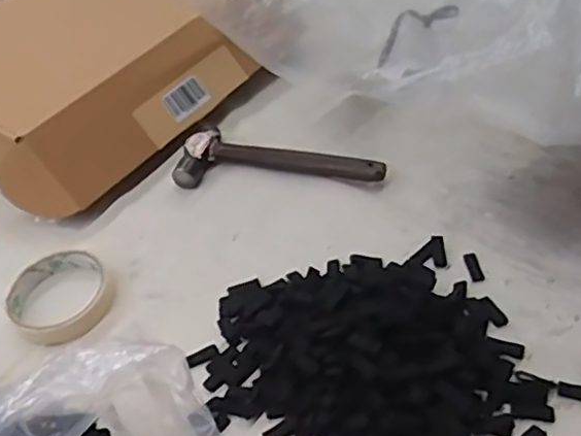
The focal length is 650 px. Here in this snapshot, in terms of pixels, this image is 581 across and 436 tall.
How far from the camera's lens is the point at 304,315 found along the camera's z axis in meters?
0.474

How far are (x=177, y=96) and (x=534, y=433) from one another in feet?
1.509

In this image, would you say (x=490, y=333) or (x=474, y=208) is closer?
(x=490, y=333)

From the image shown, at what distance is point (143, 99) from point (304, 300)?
0.286m

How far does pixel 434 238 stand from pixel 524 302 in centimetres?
8.6

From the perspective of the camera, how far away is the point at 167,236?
58.0 cm

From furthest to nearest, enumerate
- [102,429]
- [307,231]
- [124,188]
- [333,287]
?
[124,188]
[307,231]
[333,287]
[102,429]

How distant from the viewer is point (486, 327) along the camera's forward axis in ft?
1.533

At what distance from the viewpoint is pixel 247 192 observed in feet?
2.000

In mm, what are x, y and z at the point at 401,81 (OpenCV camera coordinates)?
(114, -140, 678)

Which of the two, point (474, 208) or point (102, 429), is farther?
point (474, 208)

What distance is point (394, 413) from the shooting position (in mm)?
410

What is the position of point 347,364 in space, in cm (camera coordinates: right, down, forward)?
(3.8, 9.9, 43.2)

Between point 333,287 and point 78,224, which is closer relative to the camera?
point 333,287

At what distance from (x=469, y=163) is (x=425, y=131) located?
0.181 feet

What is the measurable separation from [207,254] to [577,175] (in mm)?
335

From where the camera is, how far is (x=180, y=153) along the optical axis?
638 millimetres

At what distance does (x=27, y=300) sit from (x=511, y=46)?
0.471 meters

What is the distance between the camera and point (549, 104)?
2.039 ft

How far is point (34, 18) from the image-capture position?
29.23 inches

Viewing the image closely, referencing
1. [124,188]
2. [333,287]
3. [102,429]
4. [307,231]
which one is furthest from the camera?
[124,188]

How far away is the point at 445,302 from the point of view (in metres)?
0.471

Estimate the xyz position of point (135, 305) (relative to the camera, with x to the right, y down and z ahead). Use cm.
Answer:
(-12.6, 7.1, 52.1)
